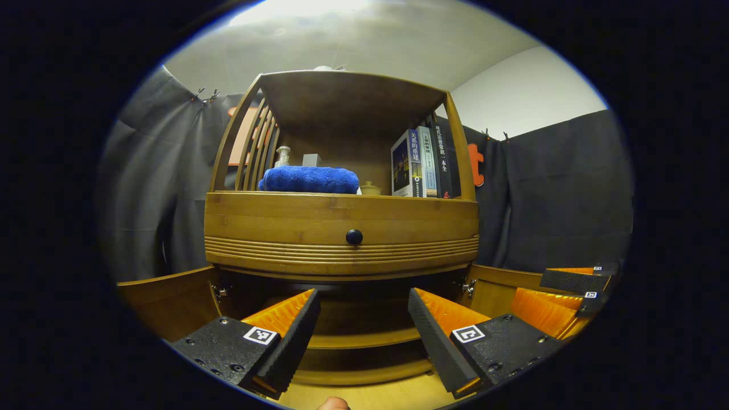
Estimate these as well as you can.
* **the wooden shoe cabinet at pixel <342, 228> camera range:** 27.3 centimeters.
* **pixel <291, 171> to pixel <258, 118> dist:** 31.5 centimeters.
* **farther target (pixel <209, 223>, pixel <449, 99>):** Pixel <449, 99>.
